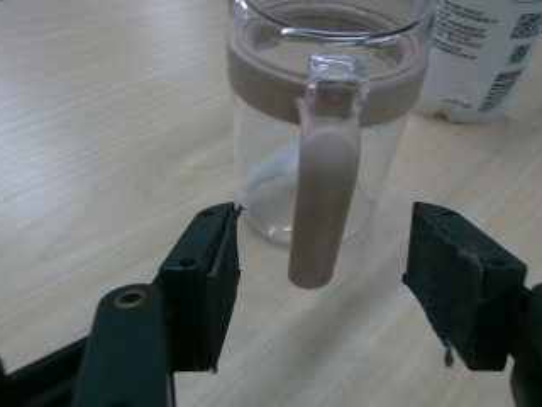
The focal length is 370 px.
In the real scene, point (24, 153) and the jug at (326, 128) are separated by 20.4 cm, point to point.
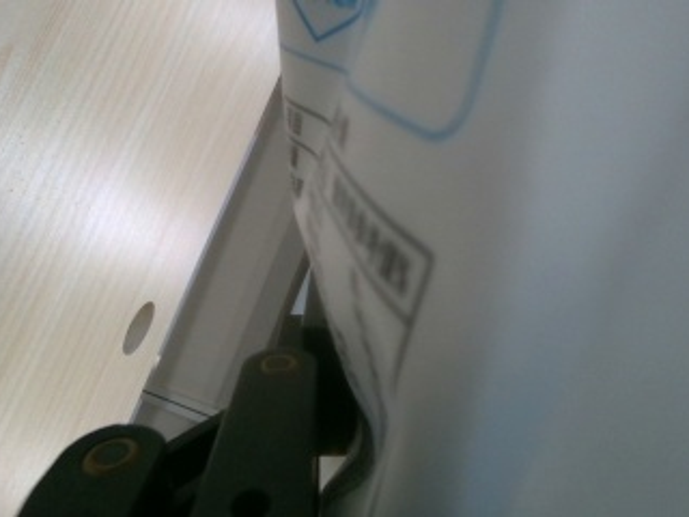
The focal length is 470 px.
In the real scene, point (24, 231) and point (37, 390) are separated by 10.8 cm, point to point.
